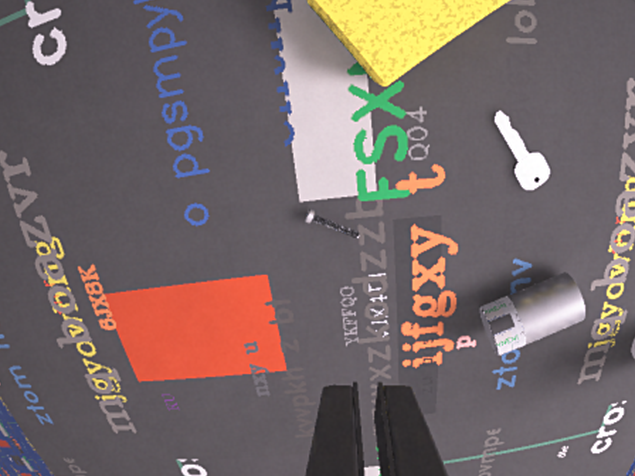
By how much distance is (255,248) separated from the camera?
26.0cm

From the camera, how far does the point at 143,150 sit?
0.235 m

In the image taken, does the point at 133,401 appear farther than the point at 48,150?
Yes

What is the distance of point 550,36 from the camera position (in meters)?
0.210

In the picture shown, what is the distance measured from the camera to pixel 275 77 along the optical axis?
222mm

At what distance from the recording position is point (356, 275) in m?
0.268

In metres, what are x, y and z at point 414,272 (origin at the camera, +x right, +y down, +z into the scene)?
(0.058, 0.020, 0.267)

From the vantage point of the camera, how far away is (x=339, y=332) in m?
0.284

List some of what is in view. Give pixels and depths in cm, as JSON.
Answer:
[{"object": "bolt", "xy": [329, 224], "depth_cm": 24.9}, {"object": "battery", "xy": [533, 313], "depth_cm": 24.6}, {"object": "key", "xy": [525, 160], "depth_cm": 23.6}]

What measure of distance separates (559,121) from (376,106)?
0.105 m

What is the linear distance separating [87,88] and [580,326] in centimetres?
35.1

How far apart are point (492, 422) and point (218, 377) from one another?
0.704 ft

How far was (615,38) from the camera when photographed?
8.17 inches

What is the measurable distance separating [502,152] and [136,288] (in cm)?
23.1

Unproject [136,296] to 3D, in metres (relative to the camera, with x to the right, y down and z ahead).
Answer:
(-0.114, 0.035, 0.272)

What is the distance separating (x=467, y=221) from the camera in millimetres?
254
